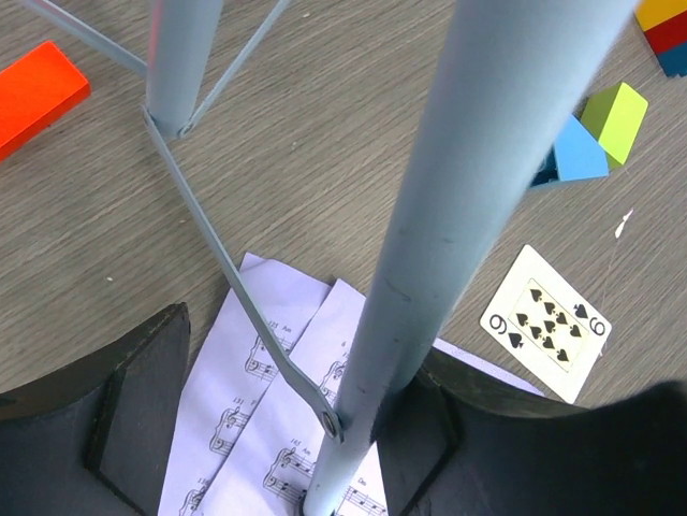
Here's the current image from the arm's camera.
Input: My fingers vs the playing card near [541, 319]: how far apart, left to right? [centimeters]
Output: 16.8 to the right
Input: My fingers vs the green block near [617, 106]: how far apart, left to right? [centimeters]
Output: 21.7 to the right
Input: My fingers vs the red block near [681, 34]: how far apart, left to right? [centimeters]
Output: 28.3 to the right
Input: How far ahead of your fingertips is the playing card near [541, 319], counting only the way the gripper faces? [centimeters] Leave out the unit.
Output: 7.6
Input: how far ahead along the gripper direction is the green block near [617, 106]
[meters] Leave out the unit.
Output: 0.178
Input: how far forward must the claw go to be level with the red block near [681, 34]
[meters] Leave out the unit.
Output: 0.242
